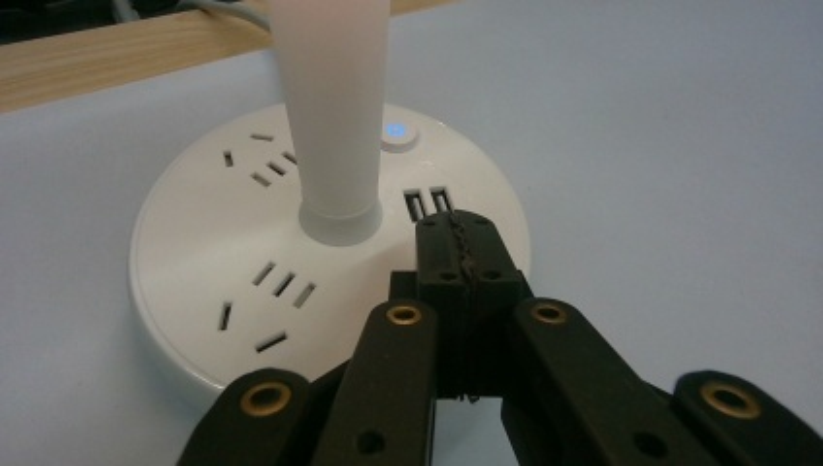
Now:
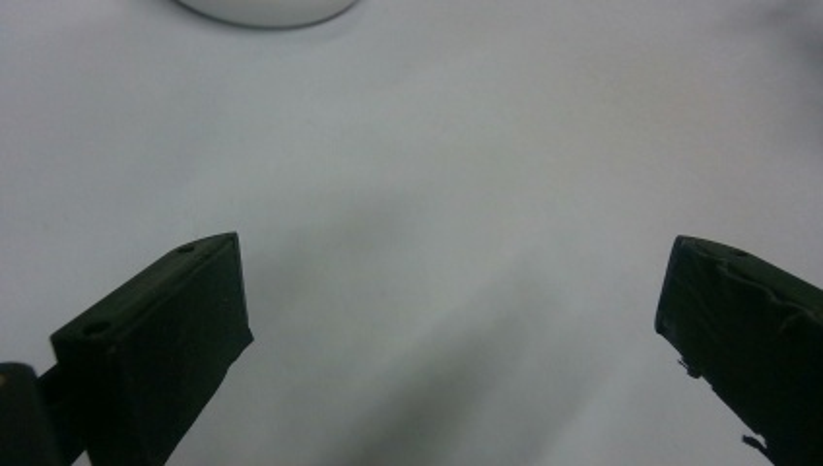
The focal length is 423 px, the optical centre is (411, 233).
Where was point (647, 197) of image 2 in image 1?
out of view
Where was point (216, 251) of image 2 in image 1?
on the gripper
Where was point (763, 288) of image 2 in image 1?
on the gripper
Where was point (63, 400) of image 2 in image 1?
on the gripper
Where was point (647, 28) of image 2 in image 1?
out of view
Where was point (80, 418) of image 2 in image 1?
on the gripper
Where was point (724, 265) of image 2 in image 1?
on the gripper
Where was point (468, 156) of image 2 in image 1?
out of view
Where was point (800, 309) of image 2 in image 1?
on the gripper
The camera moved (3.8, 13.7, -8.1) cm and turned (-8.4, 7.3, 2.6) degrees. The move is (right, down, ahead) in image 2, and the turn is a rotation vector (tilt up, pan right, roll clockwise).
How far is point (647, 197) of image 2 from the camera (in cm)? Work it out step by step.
Same point in image 1: out of view, so can't triangulate
Depth: about 19.7 cm
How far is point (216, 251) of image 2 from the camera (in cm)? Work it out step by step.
Same point in image 1: it moves with the camera, so can't triangulate
Depth: about 7.9 cm
